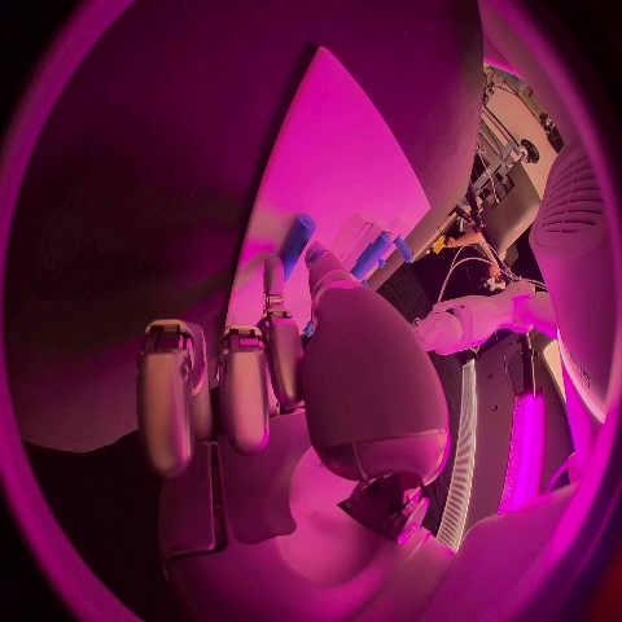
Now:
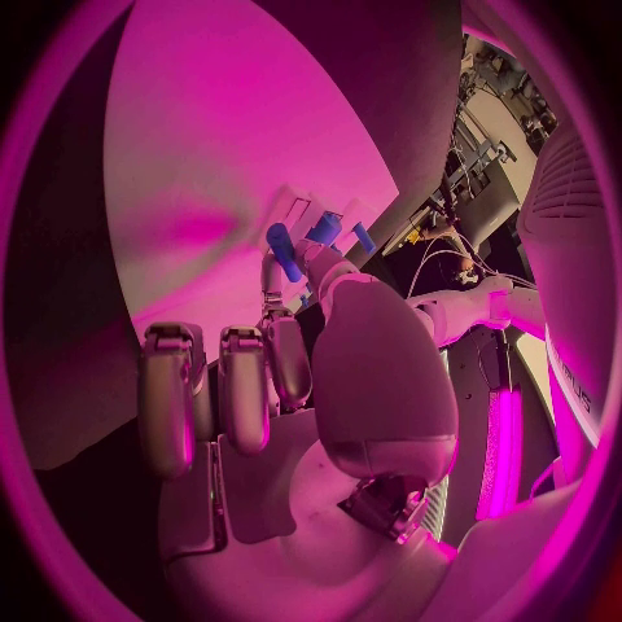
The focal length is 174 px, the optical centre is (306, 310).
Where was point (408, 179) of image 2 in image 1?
[438, 192]
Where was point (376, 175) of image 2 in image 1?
[414, 197]
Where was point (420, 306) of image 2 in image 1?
[449, 310]
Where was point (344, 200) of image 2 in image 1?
[387, 218]
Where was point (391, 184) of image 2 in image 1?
[424, 198]
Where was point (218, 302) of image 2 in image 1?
[288, 301]
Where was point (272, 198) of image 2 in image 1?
[346, 221]
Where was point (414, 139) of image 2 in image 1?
[444, 163]
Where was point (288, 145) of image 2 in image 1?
[363, 185]
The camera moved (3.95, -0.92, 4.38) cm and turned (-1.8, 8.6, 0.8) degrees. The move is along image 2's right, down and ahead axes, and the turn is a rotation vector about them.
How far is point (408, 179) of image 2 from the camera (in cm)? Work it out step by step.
In image 1: (438, 192)
Lens distortion: too large to triangulate
Estimated depth ≈ 26.4 cm
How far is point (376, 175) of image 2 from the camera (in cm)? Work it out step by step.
In image 1: (414, 197)
Lens distortion: too large to triangulate
Estimated depth ≈ 18.1 cm
